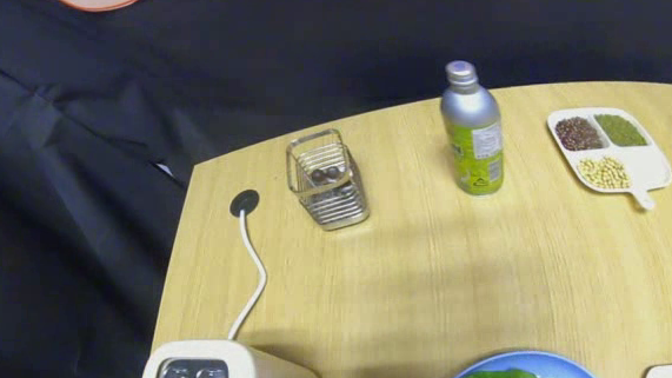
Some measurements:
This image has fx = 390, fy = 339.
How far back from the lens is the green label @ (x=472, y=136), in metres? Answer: Depth: 0.383 m.
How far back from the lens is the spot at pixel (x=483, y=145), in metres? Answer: Depth: 0.390 m.
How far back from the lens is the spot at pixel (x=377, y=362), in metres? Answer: Depth: 0.373 m.
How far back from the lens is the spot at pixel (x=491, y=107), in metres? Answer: Depth: 0.364 m.
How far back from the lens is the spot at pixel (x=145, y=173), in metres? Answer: Depth: 0.888 m.
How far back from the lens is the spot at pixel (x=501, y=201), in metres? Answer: Depth: 0.458 m.
